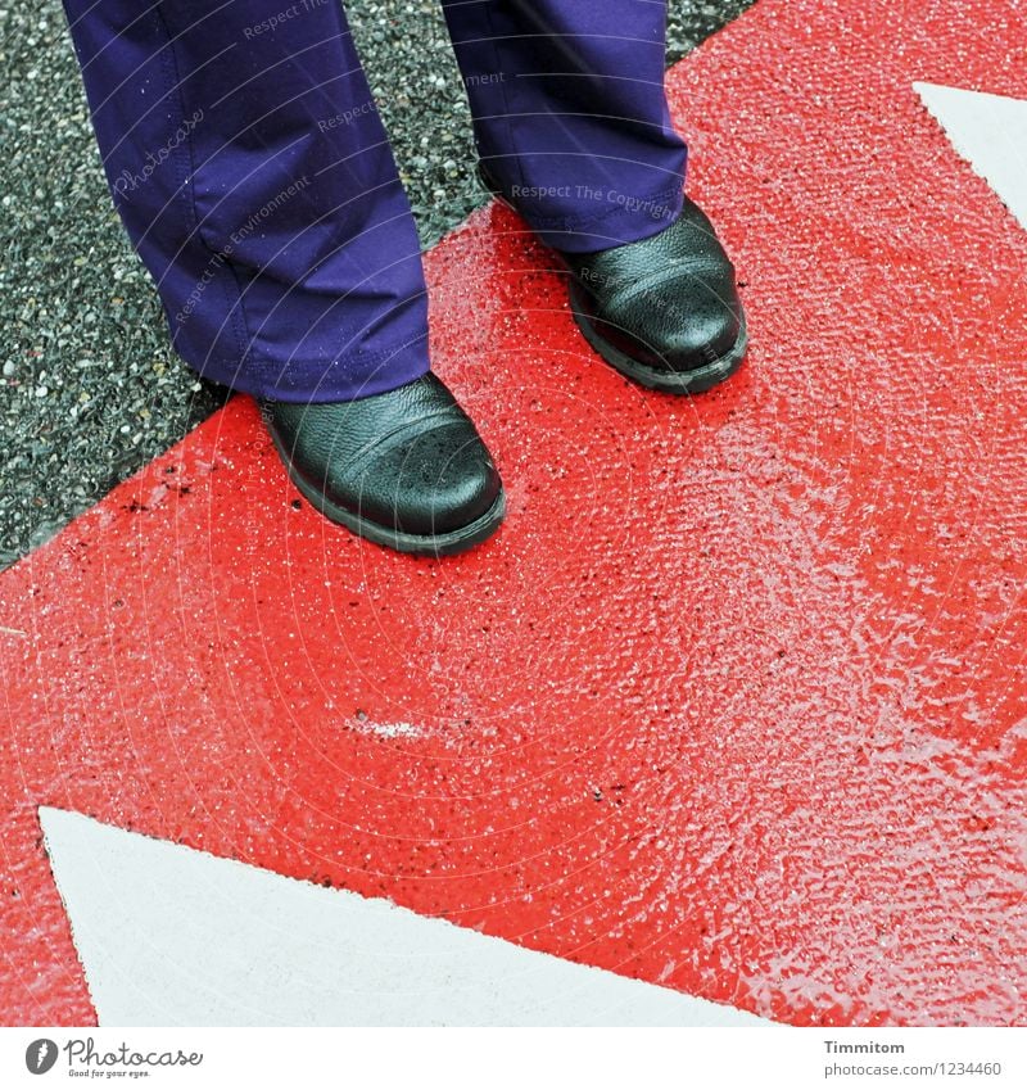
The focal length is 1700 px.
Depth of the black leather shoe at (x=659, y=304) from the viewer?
41.0 inches
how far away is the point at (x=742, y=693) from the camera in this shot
37.6 inches
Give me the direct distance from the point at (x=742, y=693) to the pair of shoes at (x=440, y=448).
9.0 inches
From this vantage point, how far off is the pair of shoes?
39.7 inches
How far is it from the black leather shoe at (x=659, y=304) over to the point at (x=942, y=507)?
8.3 inches
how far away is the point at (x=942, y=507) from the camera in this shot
39.3 inches
